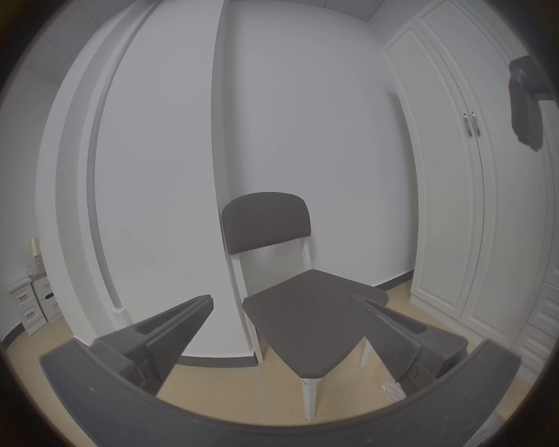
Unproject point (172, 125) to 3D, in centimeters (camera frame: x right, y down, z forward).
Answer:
(-39.1, -36.1, 41.3)

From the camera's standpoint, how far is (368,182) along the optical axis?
846 millimetres

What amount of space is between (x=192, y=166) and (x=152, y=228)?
0.896 feet

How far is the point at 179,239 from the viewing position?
46.7 centimetres

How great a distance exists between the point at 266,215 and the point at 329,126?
67.7 centimetres

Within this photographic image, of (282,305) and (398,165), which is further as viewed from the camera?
(398,165)

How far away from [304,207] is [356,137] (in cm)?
60.7

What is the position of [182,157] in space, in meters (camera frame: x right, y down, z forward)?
(-0.331, -0.228, 0.437)

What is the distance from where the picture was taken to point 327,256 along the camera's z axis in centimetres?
86.4

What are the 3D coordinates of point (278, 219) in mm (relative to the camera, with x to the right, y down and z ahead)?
(-2, -18, 591)

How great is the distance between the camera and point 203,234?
0.477 meters

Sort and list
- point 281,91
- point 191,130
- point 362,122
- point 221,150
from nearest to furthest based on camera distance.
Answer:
point 191,130
point 221,150
point 281,91
point 362,122

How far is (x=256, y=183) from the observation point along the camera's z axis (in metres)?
0.756

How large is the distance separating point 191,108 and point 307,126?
0.605 m

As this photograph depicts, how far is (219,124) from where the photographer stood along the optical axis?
1.921ft

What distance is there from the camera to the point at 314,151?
77.6 centimetres

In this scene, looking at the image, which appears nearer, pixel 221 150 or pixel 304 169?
pixel 221 150

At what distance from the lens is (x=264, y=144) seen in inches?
28.94

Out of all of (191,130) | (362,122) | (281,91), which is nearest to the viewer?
(191,130)

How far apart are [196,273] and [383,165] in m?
1.213

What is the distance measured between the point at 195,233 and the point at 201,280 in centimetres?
17.9

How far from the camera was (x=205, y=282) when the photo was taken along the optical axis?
49.6 centimetres

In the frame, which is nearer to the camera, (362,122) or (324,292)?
(324,292)
